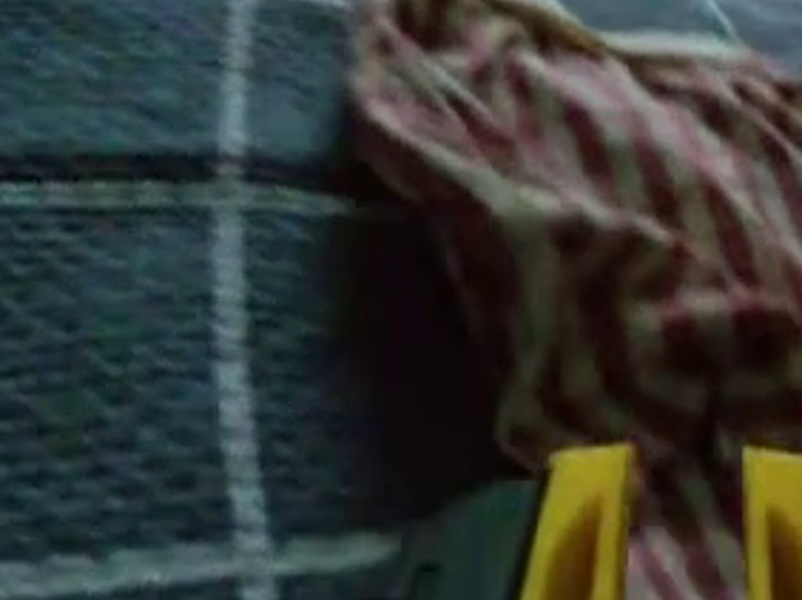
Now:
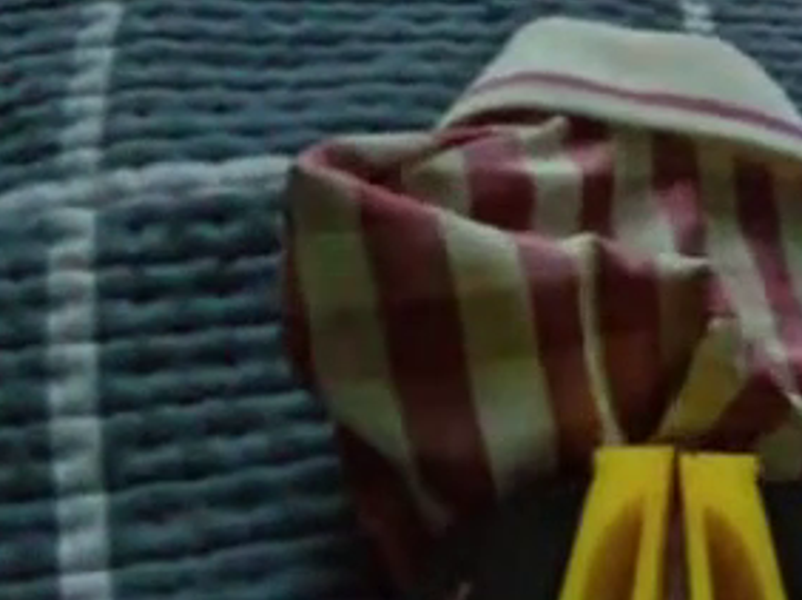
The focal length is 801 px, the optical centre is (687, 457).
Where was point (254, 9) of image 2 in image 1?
out of view
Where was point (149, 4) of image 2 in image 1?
out of view
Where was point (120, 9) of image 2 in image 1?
out of view
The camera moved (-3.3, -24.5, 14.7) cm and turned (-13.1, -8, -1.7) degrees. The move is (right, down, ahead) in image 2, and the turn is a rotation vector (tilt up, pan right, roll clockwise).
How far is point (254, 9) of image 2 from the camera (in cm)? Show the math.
Match in image 1: out of view, so can't triangulate
Depth by eye ≈ 17.3 cm
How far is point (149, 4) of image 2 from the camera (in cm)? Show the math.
Match in image 1: out of view, so can't triangulate
Depth by eye ≈ 16.1 cm
